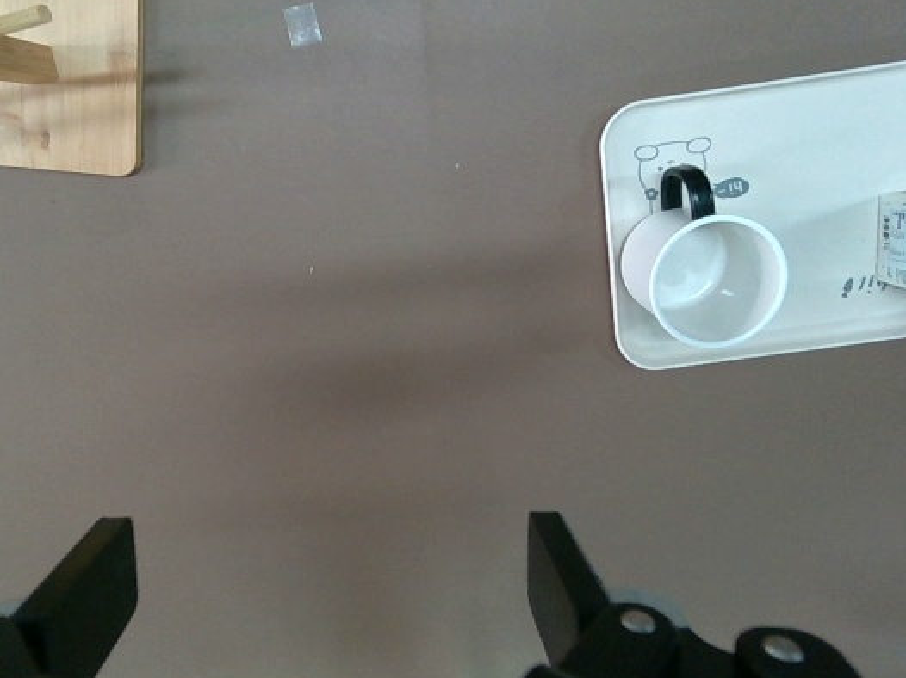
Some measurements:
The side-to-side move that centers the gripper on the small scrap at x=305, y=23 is 4.5 cm to the left.
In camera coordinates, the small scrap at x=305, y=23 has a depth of 51.0 cm.
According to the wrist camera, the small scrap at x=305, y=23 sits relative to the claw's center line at 22.6 cm up.
